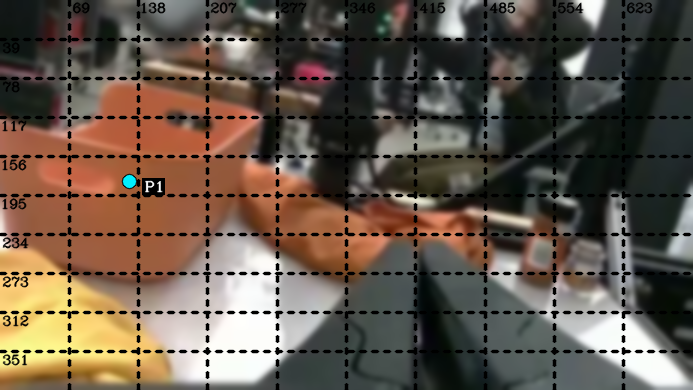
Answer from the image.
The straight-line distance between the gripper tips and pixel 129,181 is 39.0 cm.
